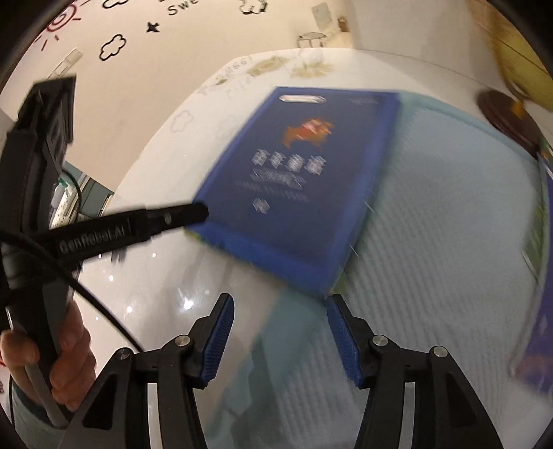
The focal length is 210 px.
<question>Of the two, the surface at [160, 220] and the surface at [195, 168], which one is farther back?</question>
<answer>the surface at [195, 168]</answer>
<question>Find the depth of the surface at [273, 141].</question>
<answer>about 0.188 m</answer>
<question>How far does the camera sit from the surface at [111, 204]?</question>
<answer>about 0.320 m</answer>
<question>Would you say the surface at [172, 330] or the surface at [216, 136] is farther from the camera?</question>
<answer>the surface at [216, 136]</answer>
<question>Looking at this photo, what's the depth of the surface at [319, 188]?</question>
<answer>about 0.152 m</answer>
